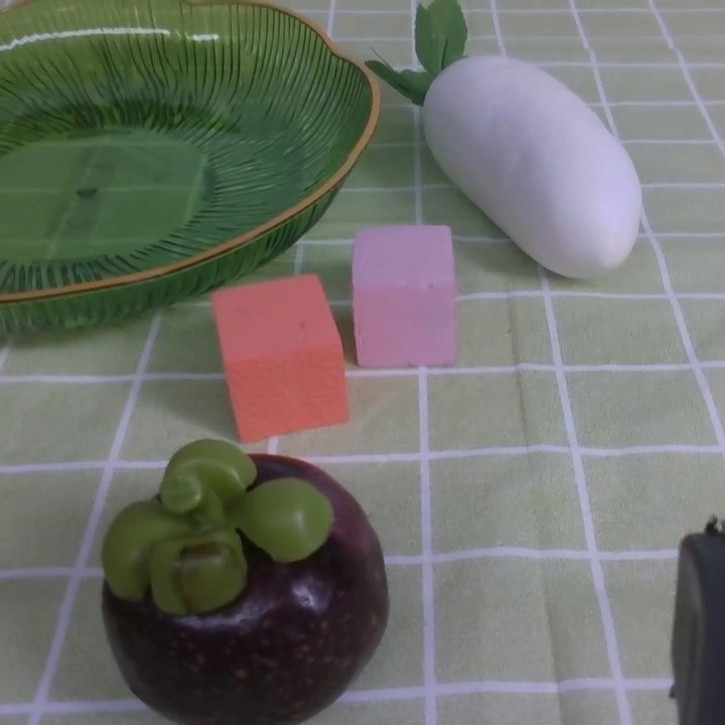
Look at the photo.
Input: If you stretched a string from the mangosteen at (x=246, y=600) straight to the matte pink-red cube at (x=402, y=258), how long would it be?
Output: 14.2 cm
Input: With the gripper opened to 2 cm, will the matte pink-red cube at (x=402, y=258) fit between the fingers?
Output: Nope
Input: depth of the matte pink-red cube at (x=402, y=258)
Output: 30.0 cm
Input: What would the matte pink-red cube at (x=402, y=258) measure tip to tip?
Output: 4.7 cm
